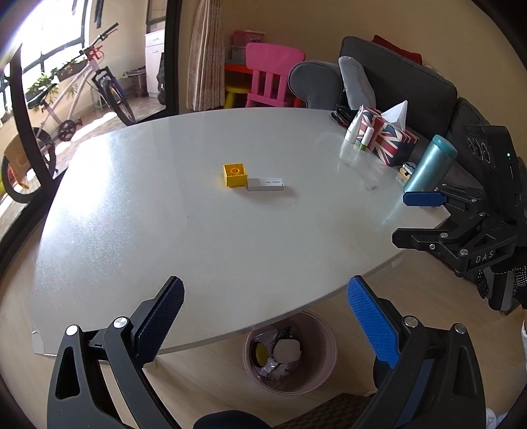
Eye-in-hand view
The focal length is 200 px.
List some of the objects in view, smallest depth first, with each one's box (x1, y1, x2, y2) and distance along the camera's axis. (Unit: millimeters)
- yellow toy block: [223, 163, 247, 187], 299 mm
- small white box: [247, 178, 285, 191], 308 mm
- union jack tissue box: [369, 120, 418, 166], 407 mm
- pink trash can: [242, 311, 337, 396], 429 mm
- white tube: [361, 126, 374, 147], 430 mm
- white tube: [345, 110, 362, 144], 470 mm
- gray pillow: [338, 56, 376, 110], 589 mm
- pink plastic chair: [246, 43, 305, 107], 897 mm

